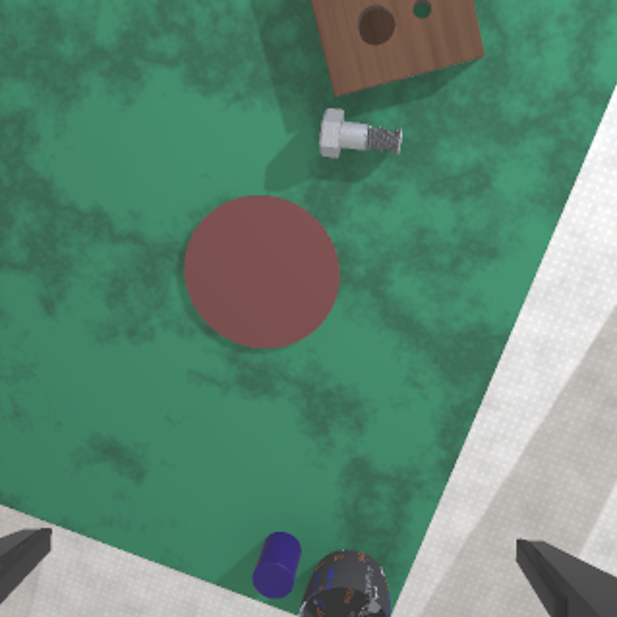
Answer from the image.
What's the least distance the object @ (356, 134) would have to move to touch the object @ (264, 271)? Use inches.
1.5 inches
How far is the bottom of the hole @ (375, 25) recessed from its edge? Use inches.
0.7 inches
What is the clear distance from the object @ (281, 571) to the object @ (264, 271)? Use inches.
5.5 inches
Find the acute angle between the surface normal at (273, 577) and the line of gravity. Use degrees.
0°
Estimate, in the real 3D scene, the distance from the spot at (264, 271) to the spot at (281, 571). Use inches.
8.0 inches
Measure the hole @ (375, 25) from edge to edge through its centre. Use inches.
0.9 inches
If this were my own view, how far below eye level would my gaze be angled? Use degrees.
70°
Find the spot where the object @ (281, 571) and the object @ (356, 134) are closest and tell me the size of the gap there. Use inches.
10.7 inches
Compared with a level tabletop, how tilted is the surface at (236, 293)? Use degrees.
0°
